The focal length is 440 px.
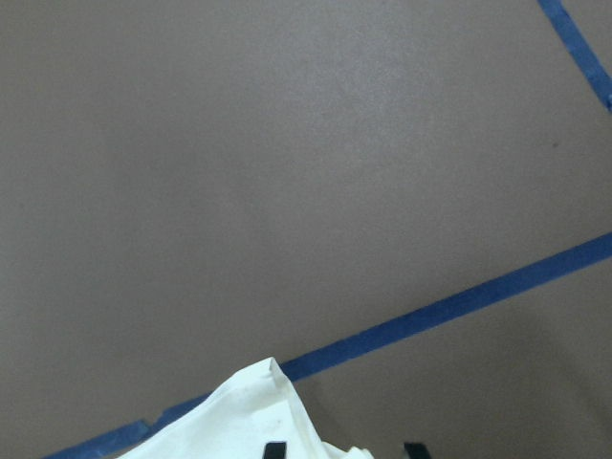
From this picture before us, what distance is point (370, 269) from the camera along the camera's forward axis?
0.212 meters

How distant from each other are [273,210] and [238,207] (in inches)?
0.75

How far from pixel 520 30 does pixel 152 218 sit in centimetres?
21.5

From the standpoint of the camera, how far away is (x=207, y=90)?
248 millimetres

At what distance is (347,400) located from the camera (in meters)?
0.201

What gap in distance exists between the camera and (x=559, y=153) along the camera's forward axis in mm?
209

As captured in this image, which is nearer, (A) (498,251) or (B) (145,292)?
(A) (498,251)

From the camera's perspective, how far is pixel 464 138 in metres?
0.218

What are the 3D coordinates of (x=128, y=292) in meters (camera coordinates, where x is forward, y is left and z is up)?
(0.229, 0.093, -0.033)

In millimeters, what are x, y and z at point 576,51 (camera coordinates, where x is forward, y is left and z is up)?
(218, -133, 88)

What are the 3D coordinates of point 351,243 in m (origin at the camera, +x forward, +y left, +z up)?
(0.216, -0.022, -0.008)

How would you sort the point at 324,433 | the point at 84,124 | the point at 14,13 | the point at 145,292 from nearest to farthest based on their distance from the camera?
the point at 324,433 → the point at 145,292 → the point at 84,124 → the point at 14,13

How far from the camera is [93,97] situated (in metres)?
0.259

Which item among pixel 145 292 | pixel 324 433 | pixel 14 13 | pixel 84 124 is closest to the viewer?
pixel 324 433

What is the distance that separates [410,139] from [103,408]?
0.203 m

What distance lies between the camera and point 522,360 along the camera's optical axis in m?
0.193

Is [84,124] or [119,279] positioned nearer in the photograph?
[119,279]

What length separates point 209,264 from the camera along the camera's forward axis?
0.739 feet

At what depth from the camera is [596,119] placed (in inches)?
8.26

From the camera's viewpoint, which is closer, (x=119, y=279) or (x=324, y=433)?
(x=324, y=433)

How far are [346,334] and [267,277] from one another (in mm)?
47

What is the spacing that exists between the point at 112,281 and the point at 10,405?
3.20 inches

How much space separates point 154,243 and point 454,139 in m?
0.163
